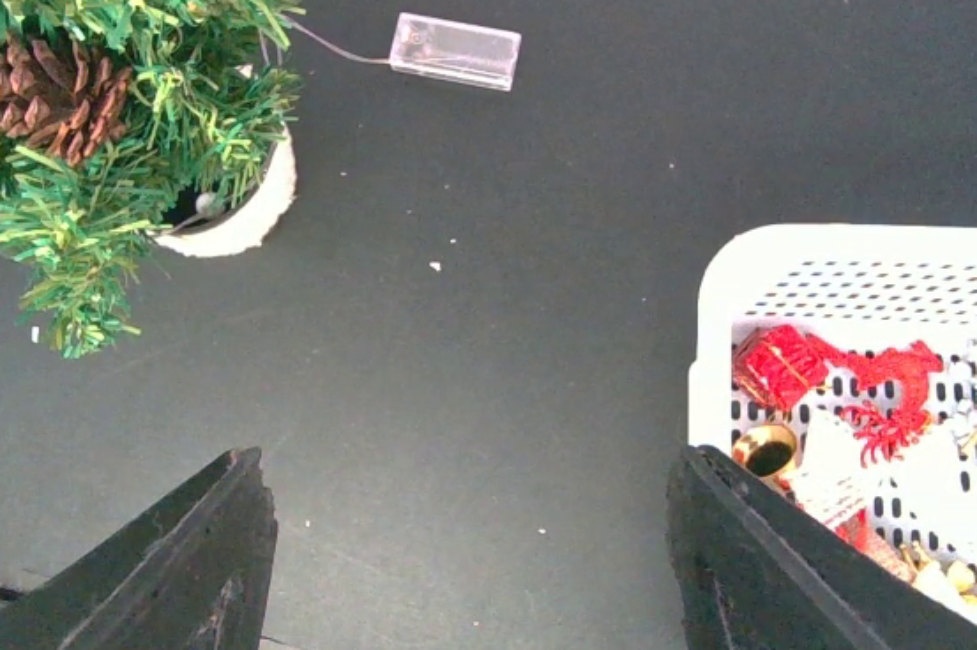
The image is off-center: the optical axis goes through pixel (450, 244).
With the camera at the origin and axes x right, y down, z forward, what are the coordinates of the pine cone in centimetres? (-11.4, -4.0, 20.2)
